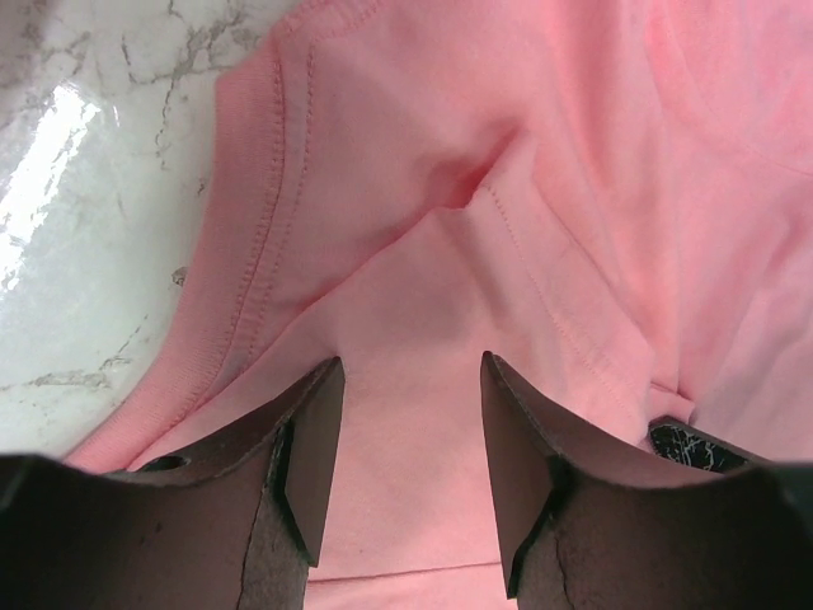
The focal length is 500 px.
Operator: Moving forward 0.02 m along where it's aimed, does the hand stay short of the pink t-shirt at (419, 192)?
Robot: yes
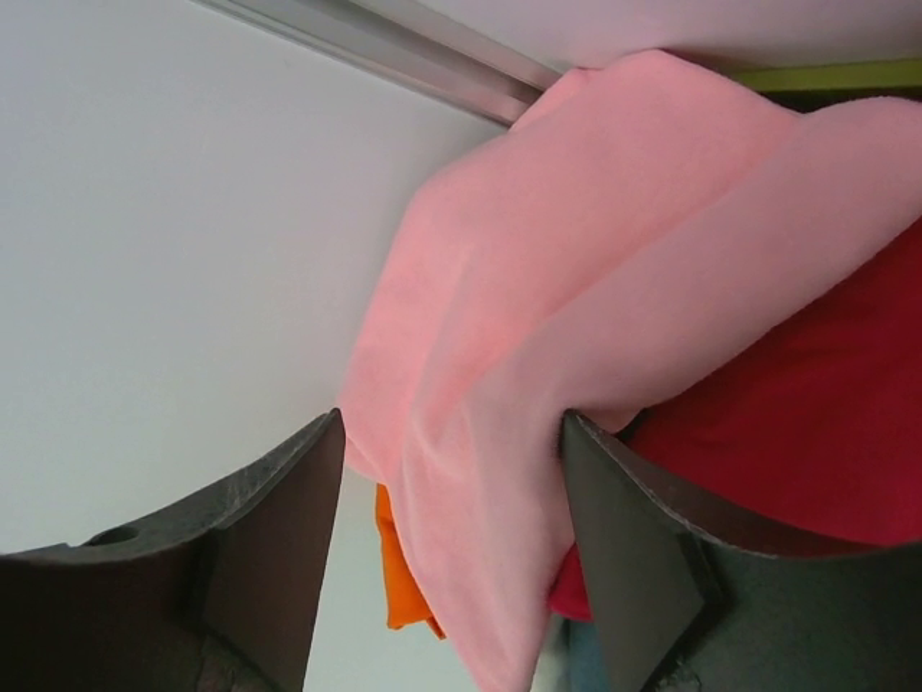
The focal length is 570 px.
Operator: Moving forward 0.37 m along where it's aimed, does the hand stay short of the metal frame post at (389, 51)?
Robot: no
